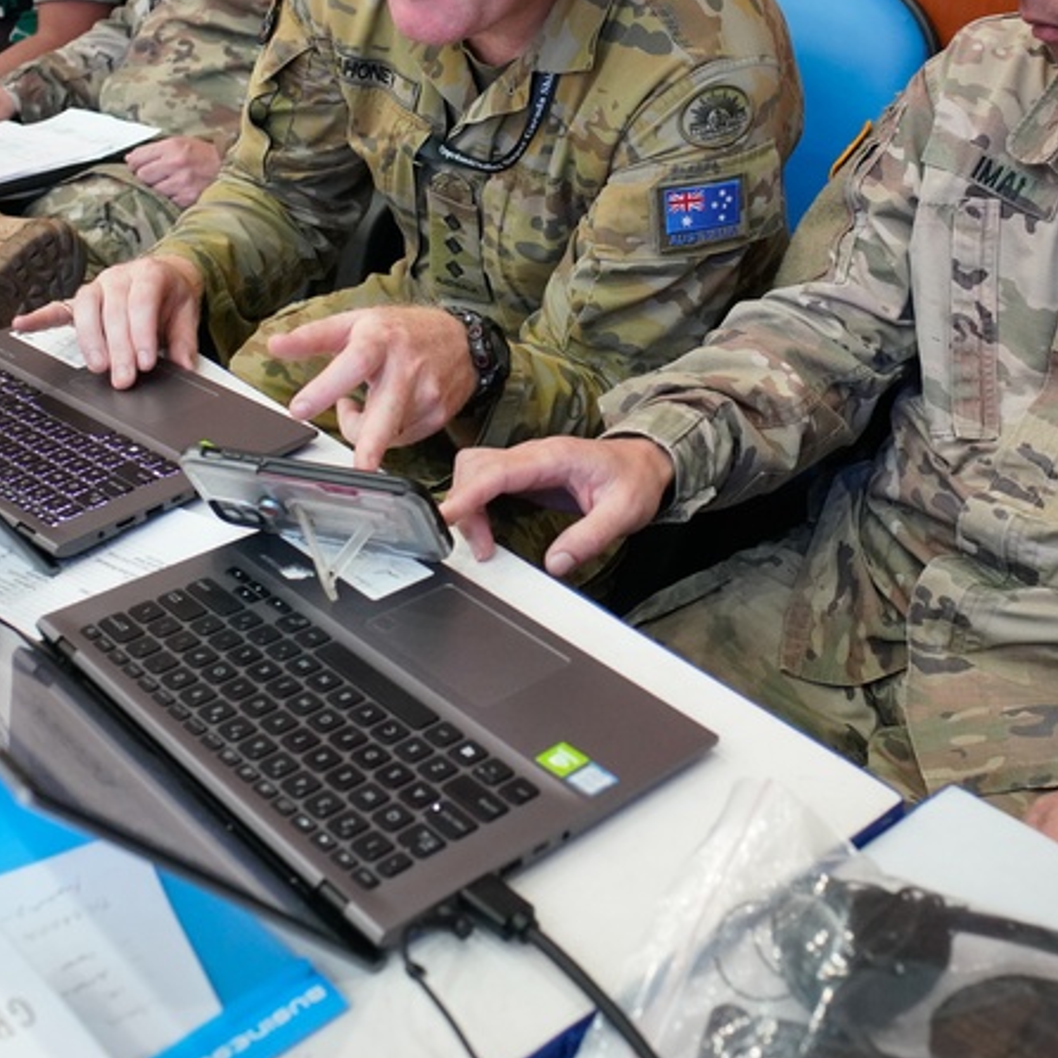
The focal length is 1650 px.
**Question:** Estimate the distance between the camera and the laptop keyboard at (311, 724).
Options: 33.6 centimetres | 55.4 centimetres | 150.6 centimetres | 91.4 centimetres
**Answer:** 91.4 centimetres

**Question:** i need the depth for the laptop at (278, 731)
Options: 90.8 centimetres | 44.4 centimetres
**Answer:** 90.8 centimetres

